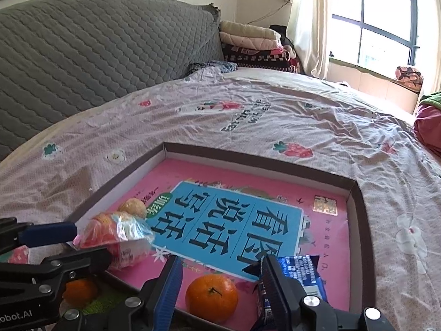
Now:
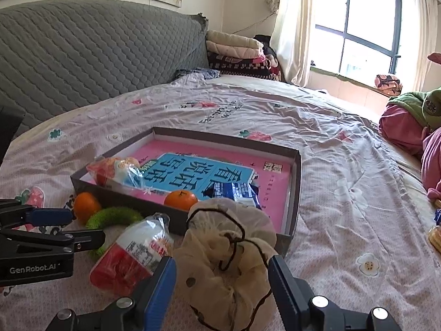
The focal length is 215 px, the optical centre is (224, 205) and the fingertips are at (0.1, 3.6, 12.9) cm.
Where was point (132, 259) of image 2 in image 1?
out of view
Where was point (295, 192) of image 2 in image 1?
[362, 252]
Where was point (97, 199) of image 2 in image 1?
[91, 281]
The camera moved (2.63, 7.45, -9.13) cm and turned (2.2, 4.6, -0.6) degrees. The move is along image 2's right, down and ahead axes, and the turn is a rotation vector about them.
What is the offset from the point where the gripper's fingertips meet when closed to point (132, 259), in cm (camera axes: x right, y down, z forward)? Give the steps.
Same point in image 1: out of view, so can't triangulate
Depth ≈ 13.6 cm
Right of the camera ≈ -6.3 cm
Down from the camera ≈ 3.8 cm
Offset = (right, down, depth) - fingertips = (-6.3, 3.8, 13.6) - (0.1, 3.6, 12.9) = (-6.4, 0.2, 0.7) cm
Is that point where the fingertips would close? no
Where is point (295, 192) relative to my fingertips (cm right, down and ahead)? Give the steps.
Same point in image 1: (362, 252)
Lens distortion: too large to triangulate
Depth ≈ 27.1 cm
Right of the camera ≈ 9.4 cm
Down from the camera ≈ -1.7 cm
Offset = (right, down, depth) - fingertips = (9.4, -1.7, 27.1) - (0.1, 3.6, 12.9) = (9.3, -5.3, 14.2) cm
Is that point where the fingertips would close? no
